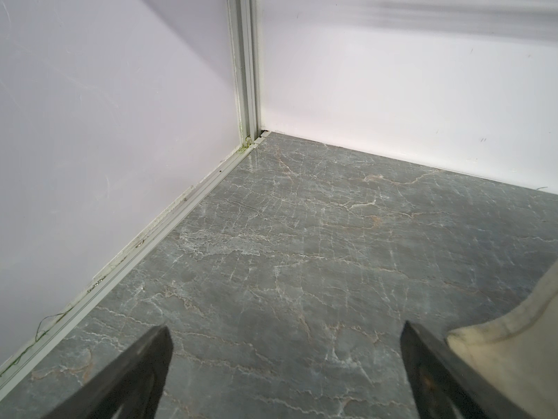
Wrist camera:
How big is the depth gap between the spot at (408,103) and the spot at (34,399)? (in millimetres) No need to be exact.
201
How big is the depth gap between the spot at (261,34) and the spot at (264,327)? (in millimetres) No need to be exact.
196
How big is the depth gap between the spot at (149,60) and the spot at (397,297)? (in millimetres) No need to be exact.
51
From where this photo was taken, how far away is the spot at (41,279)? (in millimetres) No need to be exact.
230
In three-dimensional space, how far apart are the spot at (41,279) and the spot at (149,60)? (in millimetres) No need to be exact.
242
